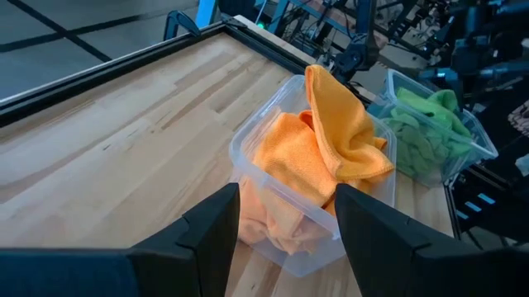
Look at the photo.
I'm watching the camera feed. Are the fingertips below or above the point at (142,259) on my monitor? Above
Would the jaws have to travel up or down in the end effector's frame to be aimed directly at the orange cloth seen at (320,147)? Down
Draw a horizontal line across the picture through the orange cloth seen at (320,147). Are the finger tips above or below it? Below
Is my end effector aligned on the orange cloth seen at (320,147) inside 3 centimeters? No
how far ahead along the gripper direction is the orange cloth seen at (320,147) 6.5 inches
